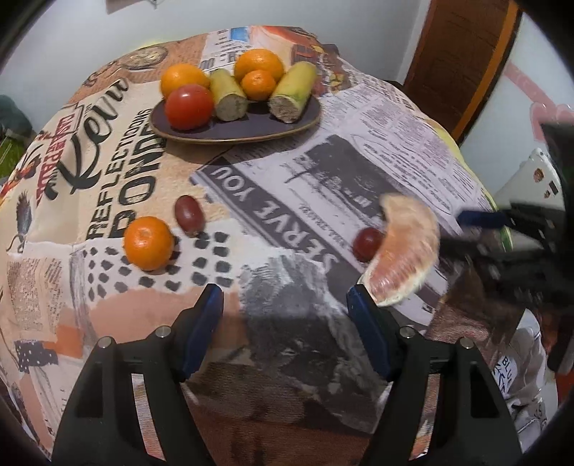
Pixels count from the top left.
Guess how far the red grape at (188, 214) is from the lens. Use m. 0.132 meters
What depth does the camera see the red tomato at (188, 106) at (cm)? 16.3 centimeters
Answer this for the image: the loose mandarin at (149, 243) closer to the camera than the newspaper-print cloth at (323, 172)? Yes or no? Yes
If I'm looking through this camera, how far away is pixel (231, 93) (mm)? 176 millimeters
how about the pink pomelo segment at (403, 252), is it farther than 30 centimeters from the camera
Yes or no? No
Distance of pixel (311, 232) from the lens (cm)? 14.4 centimeters
